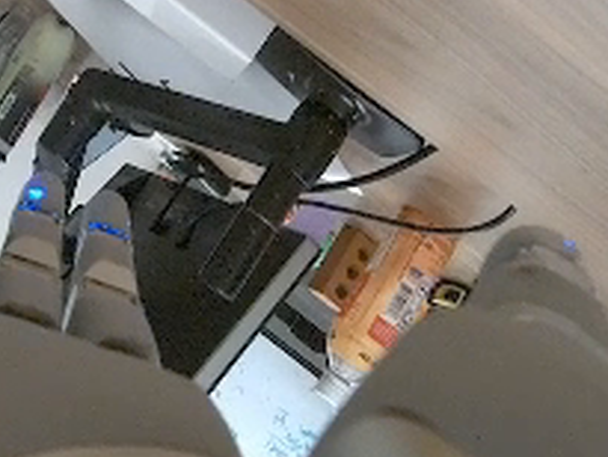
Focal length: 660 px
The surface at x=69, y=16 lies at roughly 822 mm from the camera.
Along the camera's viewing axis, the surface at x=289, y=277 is 712 mm out.
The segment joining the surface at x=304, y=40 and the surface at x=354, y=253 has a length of 345 mm.
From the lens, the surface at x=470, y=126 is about 465 mm away.
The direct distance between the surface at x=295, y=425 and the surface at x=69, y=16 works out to 1187 mm.
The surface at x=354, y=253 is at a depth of 788 mm.
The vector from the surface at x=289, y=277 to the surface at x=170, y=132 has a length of 204 mm.
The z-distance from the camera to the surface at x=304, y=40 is 483 mm.
